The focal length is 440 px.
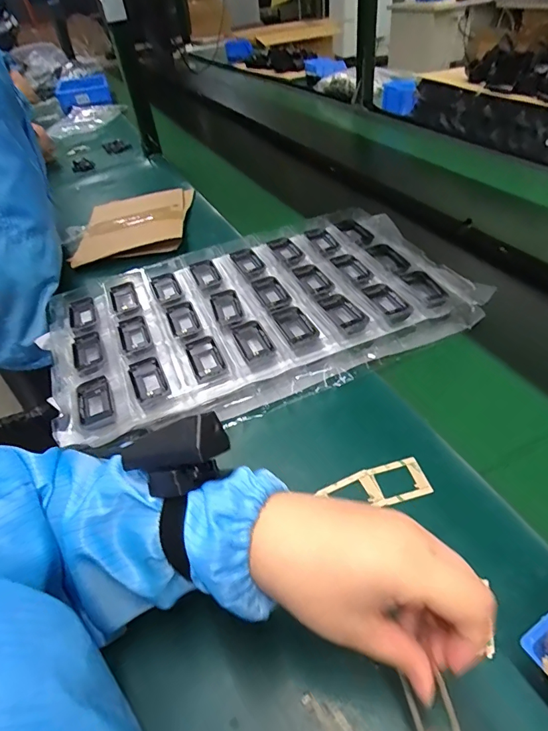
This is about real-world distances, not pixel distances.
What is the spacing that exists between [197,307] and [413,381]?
303mm

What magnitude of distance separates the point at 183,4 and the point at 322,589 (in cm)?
252.7

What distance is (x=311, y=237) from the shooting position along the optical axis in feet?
2.27

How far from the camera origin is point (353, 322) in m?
0.53

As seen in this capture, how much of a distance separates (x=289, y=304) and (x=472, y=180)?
78.7 centimetres

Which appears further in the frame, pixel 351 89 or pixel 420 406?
pixel 351 89

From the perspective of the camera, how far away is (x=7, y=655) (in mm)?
203

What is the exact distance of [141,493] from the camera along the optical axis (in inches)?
11.30

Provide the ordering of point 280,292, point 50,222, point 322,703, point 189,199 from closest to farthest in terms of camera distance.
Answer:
point 322,703 → point 280,292 → point 50,222 → point 189,199

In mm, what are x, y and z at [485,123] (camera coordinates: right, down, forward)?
(473, -541, 983)

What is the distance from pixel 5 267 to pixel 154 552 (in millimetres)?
563

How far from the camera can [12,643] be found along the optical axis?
0.683 ft

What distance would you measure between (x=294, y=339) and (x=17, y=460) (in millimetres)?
302

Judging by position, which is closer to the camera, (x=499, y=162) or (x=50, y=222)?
(x=50, y=222)

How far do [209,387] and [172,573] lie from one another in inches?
8.88

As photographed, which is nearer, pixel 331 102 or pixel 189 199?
pixel 189 199

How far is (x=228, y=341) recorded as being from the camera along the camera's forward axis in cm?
53.4

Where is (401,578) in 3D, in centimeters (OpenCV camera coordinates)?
(6.3, 10.6, 21.8)

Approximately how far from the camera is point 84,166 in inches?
45.63

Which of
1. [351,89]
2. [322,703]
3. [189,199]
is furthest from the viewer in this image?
[351,89]

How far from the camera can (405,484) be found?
408 millimetres

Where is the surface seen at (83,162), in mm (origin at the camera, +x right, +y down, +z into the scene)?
(-505, -539, 1167)

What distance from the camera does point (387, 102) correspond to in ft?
4.03
